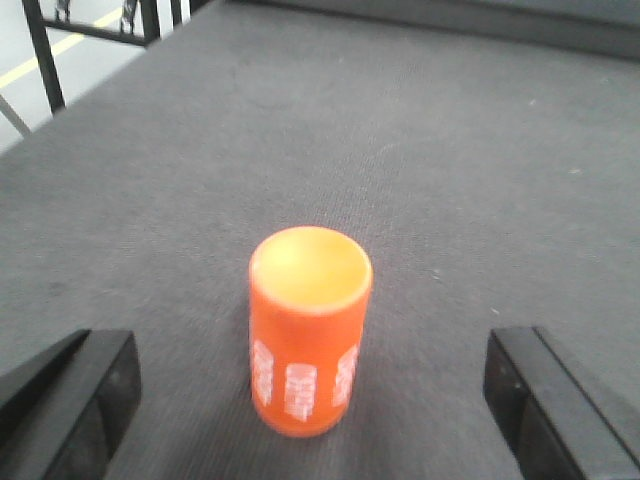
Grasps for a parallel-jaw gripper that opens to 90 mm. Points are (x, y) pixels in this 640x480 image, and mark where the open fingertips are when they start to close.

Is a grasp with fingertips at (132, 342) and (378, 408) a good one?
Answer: No

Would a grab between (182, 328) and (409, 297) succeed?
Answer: Yes

